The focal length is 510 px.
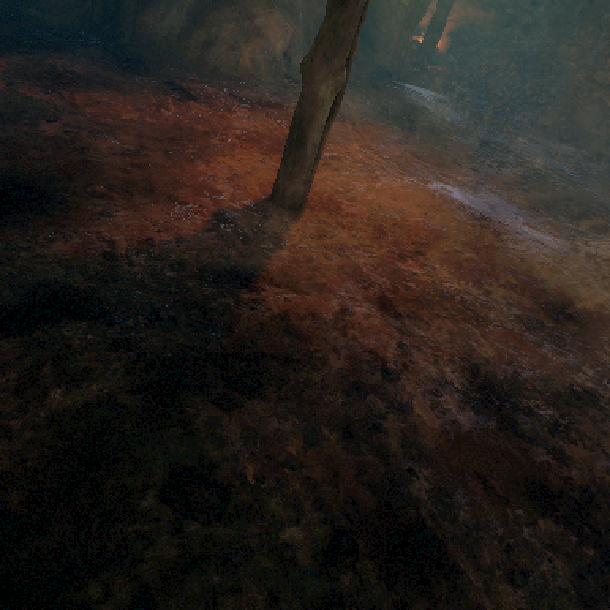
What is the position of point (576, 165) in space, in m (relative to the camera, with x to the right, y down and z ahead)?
(6.22, -3.25, 11.37)

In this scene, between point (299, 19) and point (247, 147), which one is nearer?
point (247, 147)

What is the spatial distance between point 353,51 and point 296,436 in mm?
3616

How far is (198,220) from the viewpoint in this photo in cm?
451

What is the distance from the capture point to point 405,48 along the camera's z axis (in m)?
13.8

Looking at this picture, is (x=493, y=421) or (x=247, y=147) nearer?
(x=493, y=421)

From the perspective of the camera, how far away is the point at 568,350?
4.52m

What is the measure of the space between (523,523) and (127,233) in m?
3.33

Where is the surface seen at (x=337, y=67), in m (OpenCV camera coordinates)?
(0.29, -2.16, 4.37)

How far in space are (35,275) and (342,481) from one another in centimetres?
230

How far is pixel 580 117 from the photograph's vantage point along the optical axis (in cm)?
1294

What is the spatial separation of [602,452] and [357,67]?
41.8 feet

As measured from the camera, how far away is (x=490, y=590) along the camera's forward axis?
2.50m

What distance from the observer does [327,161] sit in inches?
258

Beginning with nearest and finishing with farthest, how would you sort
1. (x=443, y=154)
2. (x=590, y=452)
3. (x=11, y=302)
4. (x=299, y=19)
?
1. (x=11, y=302)
2. (x=590, y=452)
3. (x=443, y=154)
4. (x=299, y=19)

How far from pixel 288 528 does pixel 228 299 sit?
1.65 m

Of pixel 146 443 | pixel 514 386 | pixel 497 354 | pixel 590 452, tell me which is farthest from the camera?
pixel 497 354

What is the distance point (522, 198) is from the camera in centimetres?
777

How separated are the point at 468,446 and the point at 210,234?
259 cm

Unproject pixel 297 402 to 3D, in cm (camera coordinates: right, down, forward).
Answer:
(-4, 54, 296)

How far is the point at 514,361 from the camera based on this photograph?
13.6 feet

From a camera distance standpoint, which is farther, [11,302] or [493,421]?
[493,421]

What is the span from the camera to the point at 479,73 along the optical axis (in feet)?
67.8
